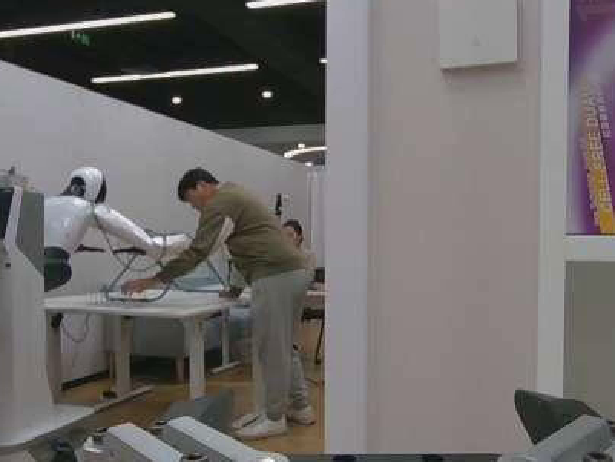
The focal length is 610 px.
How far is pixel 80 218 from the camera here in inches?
108.88

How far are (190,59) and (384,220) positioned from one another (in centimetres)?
691.3

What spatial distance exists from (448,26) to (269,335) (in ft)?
8.743

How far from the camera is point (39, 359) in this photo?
2490 millimetres

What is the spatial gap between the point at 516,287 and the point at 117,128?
450.0 cm

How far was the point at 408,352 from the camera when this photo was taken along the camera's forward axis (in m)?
0.698

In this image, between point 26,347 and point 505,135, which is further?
point 26,347

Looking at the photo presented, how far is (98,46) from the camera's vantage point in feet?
24.013

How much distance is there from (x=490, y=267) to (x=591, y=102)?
0.246 meters

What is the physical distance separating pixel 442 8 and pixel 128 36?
722.4 centimetres

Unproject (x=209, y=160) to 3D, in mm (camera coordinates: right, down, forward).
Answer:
(-910, -651, 5679)

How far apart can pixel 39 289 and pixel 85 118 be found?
2299mm

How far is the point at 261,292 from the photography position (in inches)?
123.74

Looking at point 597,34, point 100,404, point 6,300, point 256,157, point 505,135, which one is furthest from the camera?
point 256,157

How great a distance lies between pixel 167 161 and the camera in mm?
5220

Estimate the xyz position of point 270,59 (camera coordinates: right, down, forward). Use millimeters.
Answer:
(-413, -1934, 6916)

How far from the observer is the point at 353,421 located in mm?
707

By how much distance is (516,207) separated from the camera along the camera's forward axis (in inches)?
25.64

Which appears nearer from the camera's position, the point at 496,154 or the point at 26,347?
the point at 496,154

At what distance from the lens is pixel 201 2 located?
6.222m

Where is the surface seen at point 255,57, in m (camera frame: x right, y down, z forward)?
(-0.589, -1.962, 6.963)

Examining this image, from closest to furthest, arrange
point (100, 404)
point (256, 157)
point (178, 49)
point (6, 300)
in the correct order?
point (6, 300) < point (100, 404) < point (256, 157) < point (178, 49)

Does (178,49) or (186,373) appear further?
(178,49)
